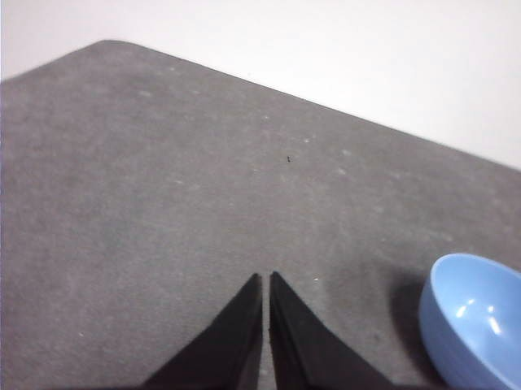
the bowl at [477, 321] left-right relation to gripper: Right
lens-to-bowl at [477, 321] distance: 12.1 inches
